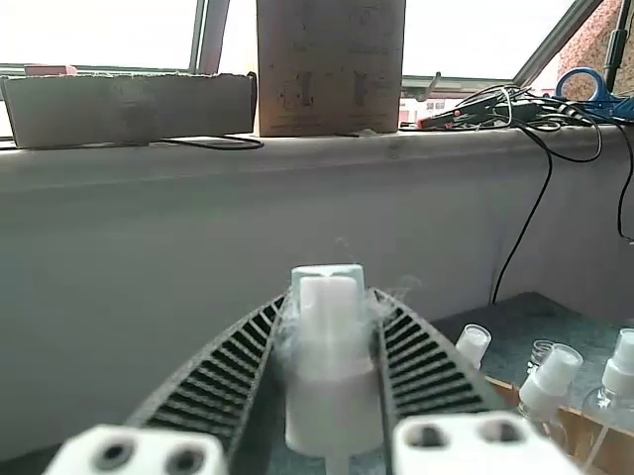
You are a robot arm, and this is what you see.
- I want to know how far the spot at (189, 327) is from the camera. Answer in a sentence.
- The distance between the lens and the spot at (189, 327) is 44.3 cm.
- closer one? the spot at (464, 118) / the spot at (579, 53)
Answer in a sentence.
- Of the spot at (464, 118) and the spot at (579, 53), the camera is closer to the spot at (464, 118).
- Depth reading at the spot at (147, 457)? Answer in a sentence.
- From the lens, the spot at (147, 457) is about 7.2 cm away.
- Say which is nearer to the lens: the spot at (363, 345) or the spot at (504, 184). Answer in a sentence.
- Of the two, the spot at (363, 345) and the spot at (504, 184), the one nearest the camera is the spot at (363, 345).
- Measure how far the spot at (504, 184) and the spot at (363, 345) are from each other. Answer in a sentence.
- The spot at (504, 184) and the spot at (363, 345) sit about 60.4 cm from each other.
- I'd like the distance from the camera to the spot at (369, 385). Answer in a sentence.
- The distance from the camera to the spot at (369, 385) is 10.6 cm.
